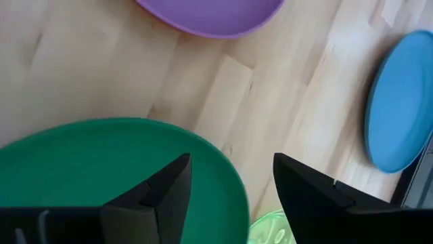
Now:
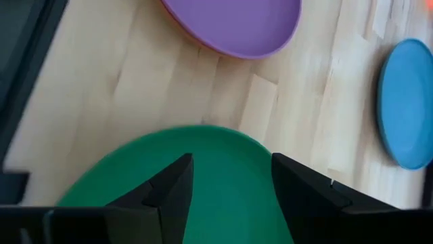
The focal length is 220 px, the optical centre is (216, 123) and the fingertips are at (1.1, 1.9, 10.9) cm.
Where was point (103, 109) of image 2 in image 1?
[15, 82]
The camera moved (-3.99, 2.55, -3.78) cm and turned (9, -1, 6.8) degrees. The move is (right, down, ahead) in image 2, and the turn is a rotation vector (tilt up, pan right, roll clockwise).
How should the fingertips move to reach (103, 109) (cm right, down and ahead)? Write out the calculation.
In image 1: (15, 82)
Lens distortion: small
Without the rotation = (15, 82) rotated by (-9, 1, -6.8) degrees = (22, 140)
Shift in x = 22 − 103 = -81 px
Pixels from centre = 22 − 216 = -194 px
Depth = (focal length × move right − pixels from centre × move ahead) / shift = (220 × (-3.99) − (-194) × (-3.78)) / (-81) = (-877.8 − 733.32) / (-81) = -1611.12 / (-81) = 19.9 cm
Right of the camera = (x − centre x) × depth / focal length = (103 − 216) × 19.9 / 220 = -10.2 cm
Down from the camera = (y − centre y) × depth / focal length = (109 − 123) × 19.9 / 220 = -1.3 cm
Offset = (right, down, depth) − fingertips = (-10.2, -1.3, 19.9) − (1.1, 1.9, 10.9) = (-11.3, -3.2, 9.0) cm
Between the fingers? no
